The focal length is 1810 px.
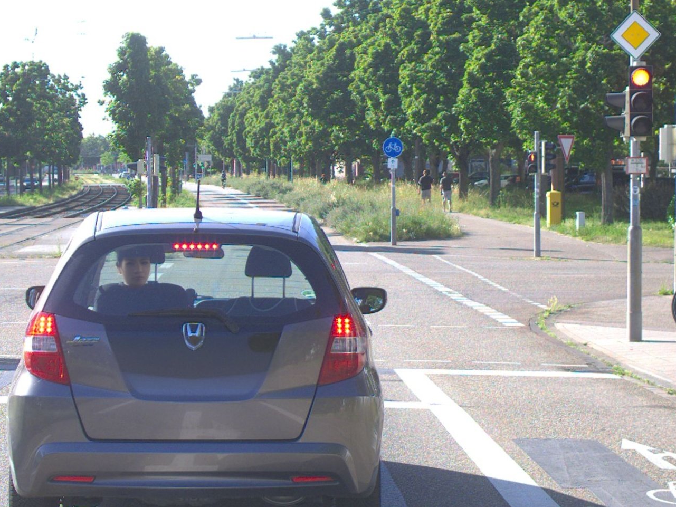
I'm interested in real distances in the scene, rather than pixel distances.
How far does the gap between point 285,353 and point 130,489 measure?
0.88 metres

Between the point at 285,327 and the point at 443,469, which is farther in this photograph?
the point at 443,469

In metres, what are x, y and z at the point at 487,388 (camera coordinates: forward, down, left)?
(15.66, 1.16, -1.29)

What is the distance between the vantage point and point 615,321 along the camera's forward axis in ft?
80.1

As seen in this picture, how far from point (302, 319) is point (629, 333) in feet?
45.0

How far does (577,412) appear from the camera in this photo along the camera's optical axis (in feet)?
46.0

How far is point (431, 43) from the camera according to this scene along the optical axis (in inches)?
3135

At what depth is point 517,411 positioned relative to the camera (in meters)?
13.9

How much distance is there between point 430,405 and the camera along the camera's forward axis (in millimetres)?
14345

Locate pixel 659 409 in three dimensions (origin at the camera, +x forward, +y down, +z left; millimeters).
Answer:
(14382, 1228, -2543)

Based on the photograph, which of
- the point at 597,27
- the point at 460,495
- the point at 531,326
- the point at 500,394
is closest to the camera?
the point at 460,495

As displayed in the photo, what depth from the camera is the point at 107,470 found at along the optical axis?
760cm

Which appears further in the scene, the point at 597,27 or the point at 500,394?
the point at 597,27

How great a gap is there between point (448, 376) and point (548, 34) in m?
42.2

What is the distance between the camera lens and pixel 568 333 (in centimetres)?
2288

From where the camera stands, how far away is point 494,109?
68129 millimetres

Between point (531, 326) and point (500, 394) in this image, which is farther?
point (531, 326)

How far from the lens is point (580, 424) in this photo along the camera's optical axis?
13278 millimetres

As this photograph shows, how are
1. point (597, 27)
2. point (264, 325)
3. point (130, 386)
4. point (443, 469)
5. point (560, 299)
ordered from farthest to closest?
1. point (597, 27)
2. point (560, 299)
3. point (443, 469)
4. point (264, 325)
5. point (130, 386)

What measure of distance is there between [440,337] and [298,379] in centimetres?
1406

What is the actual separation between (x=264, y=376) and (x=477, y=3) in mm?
72343

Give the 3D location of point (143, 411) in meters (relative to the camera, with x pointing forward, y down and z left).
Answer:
(7.62, 0.66, 0.82)

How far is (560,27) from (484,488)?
46.9m
